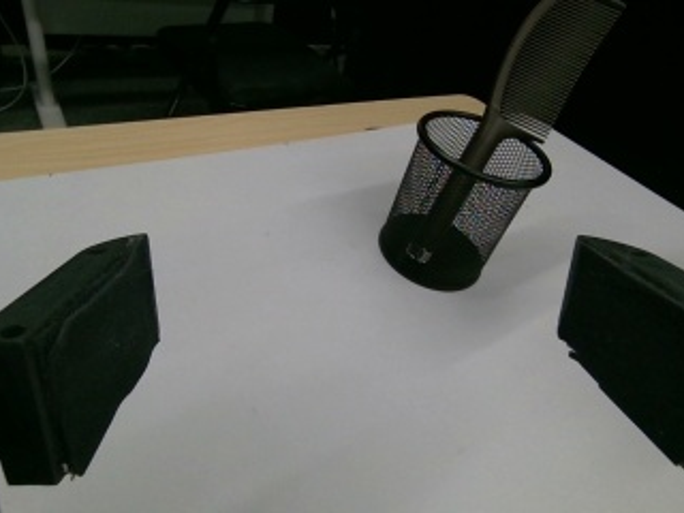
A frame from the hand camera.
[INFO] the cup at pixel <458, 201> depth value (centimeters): 29.2
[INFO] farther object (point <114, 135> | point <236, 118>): point <236, 118>
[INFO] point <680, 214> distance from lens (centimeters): 53.9
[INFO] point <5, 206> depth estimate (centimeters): 29.6
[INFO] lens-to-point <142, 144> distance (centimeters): 41.6
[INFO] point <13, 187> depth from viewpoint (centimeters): 31.0
